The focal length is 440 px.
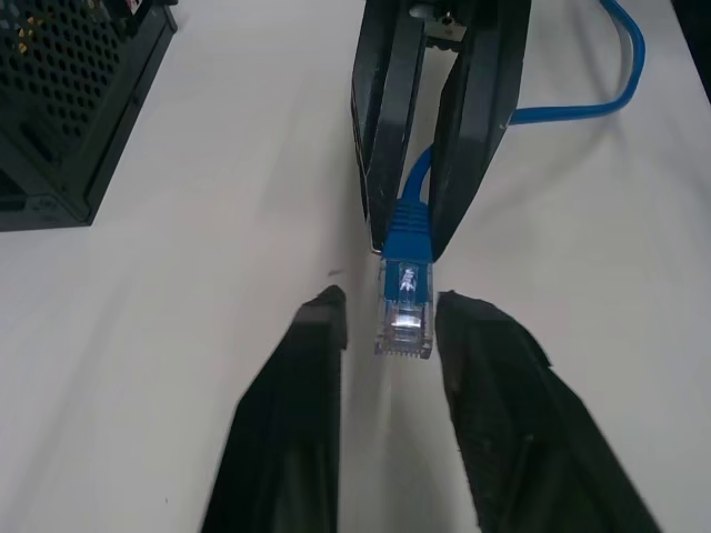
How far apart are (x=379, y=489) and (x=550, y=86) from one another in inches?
8.29

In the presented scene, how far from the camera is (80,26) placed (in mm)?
205

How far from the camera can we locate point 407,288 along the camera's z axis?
9.6cm

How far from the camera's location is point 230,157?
0.224 meters

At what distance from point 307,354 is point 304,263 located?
0.111 metres

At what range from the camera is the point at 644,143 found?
0.201 metres

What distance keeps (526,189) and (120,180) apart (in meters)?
0.199

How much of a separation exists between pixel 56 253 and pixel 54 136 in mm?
53

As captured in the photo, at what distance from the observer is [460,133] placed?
0.311 feet

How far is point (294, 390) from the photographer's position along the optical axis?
0.068 m

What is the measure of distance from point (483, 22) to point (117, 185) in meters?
0.196

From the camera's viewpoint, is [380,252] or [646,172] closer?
[380,252]

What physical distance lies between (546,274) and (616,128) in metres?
0.094

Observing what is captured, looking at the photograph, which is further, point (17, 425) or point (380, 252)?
point (17, 425)

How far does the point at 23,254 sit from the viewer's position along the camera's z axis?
0.205m

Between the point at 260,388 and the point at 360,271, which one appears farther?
the point at 360,271

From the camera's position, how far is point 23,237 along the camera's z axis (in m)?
0.211

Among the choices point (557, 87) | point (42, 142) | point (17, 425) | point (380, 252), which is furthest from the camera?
point (557, 87)

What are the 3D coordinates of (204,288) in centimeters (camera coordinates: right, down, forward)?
(-6.2, 0.8, 18.2)

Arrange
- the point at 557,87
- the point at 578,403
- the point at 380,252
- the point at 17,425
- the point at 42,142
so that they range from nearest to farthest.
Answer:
1. the point at 578,403
2. the point at 380,252
3. the point at 17,425
4. the point at 42,142
5. the point at 557,87

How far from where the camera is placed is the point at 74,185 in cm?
20.2

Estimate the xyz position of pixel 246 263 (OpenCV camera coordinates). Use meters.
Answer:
(-0.046, -0.002, 0.186)

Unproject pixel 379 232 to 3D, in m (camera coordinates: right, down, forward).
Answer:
(0.005, -0.008, 0.100)
